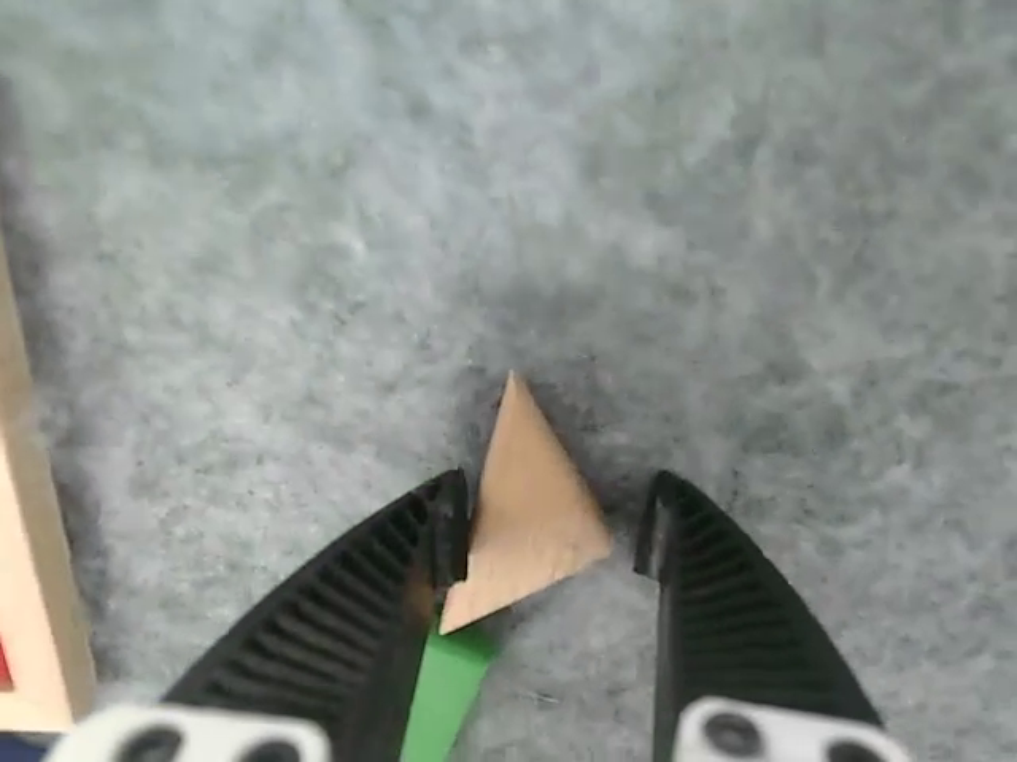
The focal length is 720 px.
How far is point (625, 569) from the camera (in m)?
0.13
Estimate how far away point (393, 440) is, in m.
0.12
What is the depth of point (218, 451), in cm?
12.6
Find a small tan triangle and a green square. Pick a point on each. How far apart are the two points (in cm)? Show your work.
Small tan triangle: at (525, 494), depth ≈ 12.1 cm
Green square: at (447, 688), depth ≈ 13.1 cm
Difference in the image plane ≈ 3.9 cm
Depth difference = 13.1 - 12.1 = 1.0 cm
Straight-line distance = √(difference in the image plane² + depth difference²) = √(3.9² + 1.0²) = 4.0 cm
